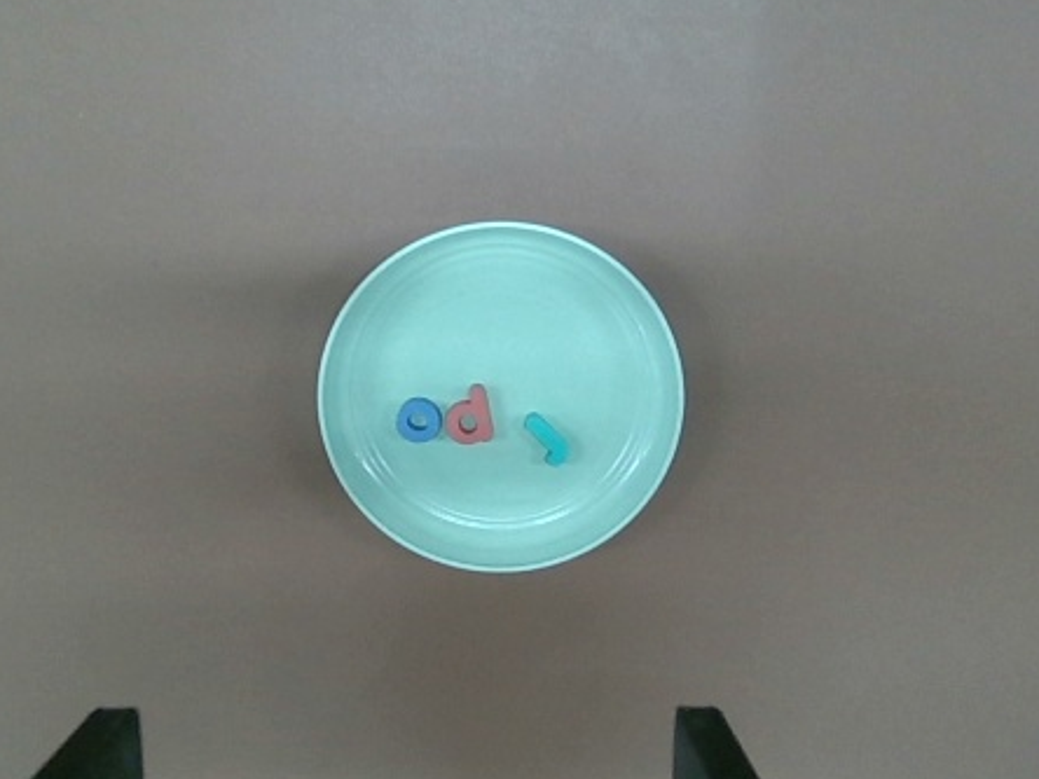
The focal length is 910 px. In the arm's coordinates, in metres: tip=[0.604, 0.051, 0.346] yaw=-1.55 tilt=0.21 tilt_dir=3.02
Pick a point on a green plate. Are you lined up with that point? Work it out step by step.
Green plate: at (515, 309)
Going straight down, the gripper lands at: (466, 308)
Offset right in the image ≈ 0.027 m
Offset up in the image ≈ -0.002 m
Image right, in the arm's axes = (cos(yaw), sin(yaw)) = (cos(-1.55), sin(-1.55)) = (0.021, -1.000)
Image up, in the arm's axes = (-sin(yaw), cos(yaw)) = (1.000, 0.021)
Move = offset right · image right + offset up · image up = 0.027 · (0.021, -1.000) + (-0.002) · (1.000, 0.021) = (-0.001, -0.027) m
Target = tip + move = (0.604, 0.051) + (-0.001, -0.027) = (0.603, 0.024) m
Distance to move = √((-0.001)² + (-0.027)²) = 0.027 m
Lined up (within 0.02 m)? 0.027 ≥ 0.02, so no
